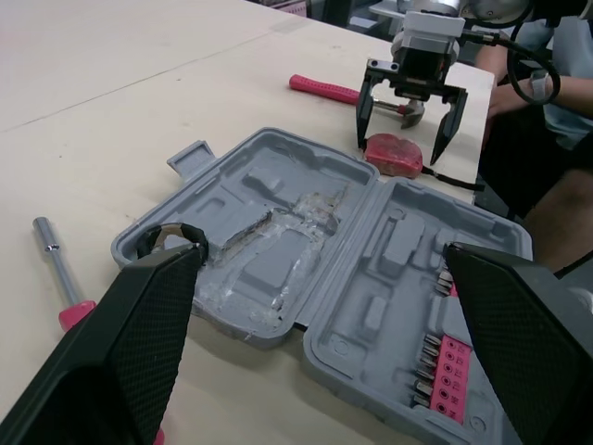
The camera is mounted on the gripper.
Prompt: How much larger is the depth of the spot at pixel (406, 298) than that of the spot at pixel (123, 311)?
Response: 0.174 m.

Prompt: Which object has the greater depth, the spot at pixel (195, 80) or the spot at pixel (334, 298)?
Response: The spot at pixel (195, 80).

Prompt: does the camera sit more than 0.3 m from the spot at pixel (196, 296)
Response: No.

